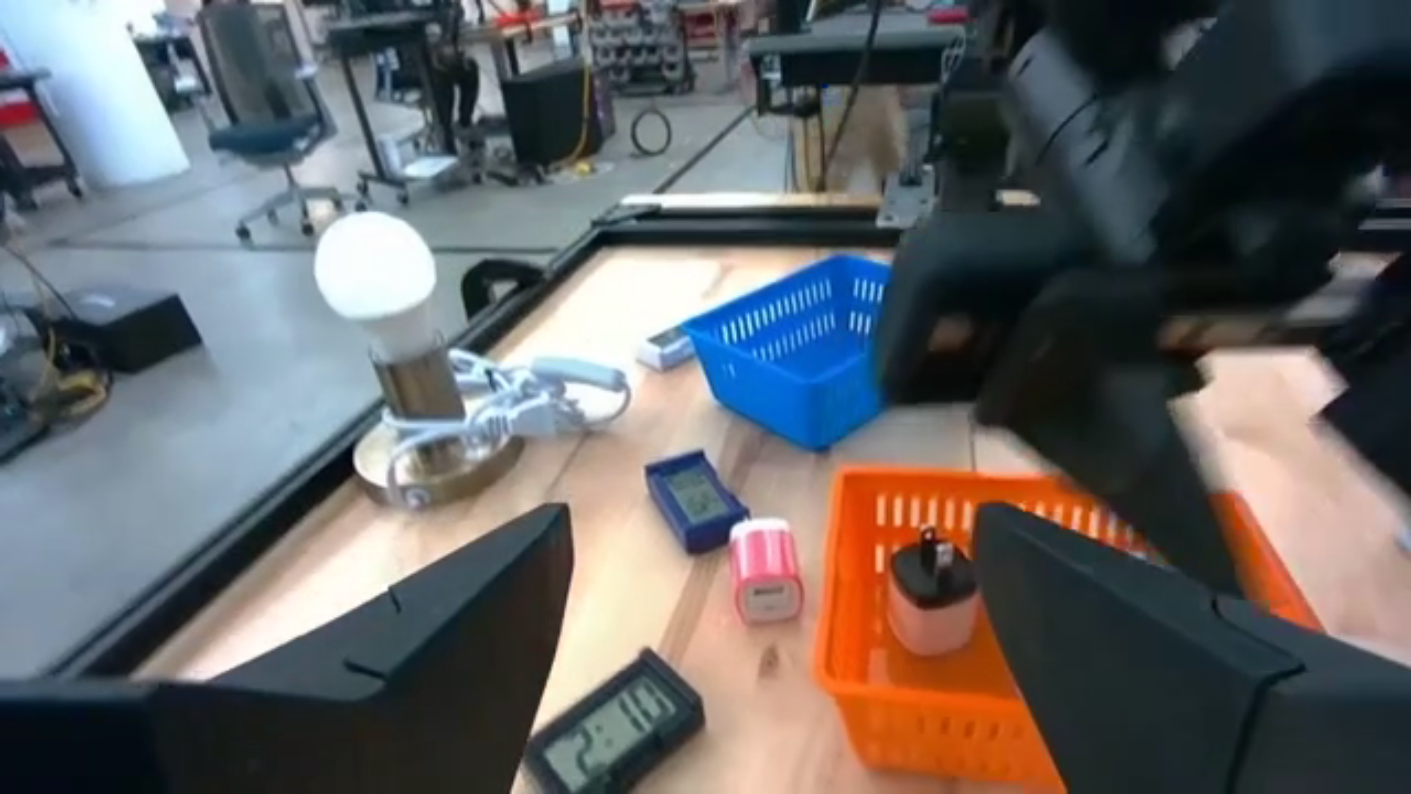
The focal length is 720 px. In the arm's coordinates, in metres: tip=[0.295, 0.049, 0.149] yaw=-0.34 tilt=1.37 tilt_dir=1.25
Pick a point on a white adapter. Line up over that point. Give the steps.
White adapter: at (931, 596)
Where the gripper would land: below the picture
Gap right in the picture ≈ 0.059 m
Gap up in the picture ≈ 0.109 m
Picture right, in the arm's axes = (cos(yaw), sin(yaw)) = (cos(-0.34), sin(-0.34)) = (0.943, -0.333)
Picture up, in the arm's axes = (-sin(yaw), cos(yaw)) = (0.333, 0.943)
Move = gap right × picture right + gap up × picture up = 0.059 × (0.943, -0.333) + 0.109 × (0.333, 0.943) = (0.092, 0.083) m
Goal = tip + move = (0.295, 0.049) + (0.092, 0.083) = (0.387, 0.132) m
Length of the move = √(0.092² + 0.083²) = 0.124 m
Lined up before the move (within 0.02 m)? 0.124 ≥ 0.02, so no
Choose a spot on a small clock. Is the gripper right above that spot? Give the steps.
Small clock: at (620, 722)
Where the gripper would land: below the picture
Gap right in the picture ≈ -0.060 m
Gap up in the picture ≈ 0.079 m
Picture right, in the arm's axes = (cos(yaw), sin(yaw)) = (cos(-0.34), sin(-0.34)) = (0.943, -0.333)
Picture up, in the arm's axes = (-sin(yaw), cos(yaw)) = (0.333, 0.943)
Move = gap right × picture right + gap up × picture up = -0.060 × (0.943, -0.333) + 0.079 × (0.333, 0.943) = (-0.030, 0.094) m
Goal = tip + move = (0.295, 0.049) + (-0.030, 0.094) = (0.265, 0.143) m
Length of the move = √((-0.030)² + 0.094²) = 0.099 m
Lined up (within 0.02 m)? 0.099 ≥ 0.02, so no
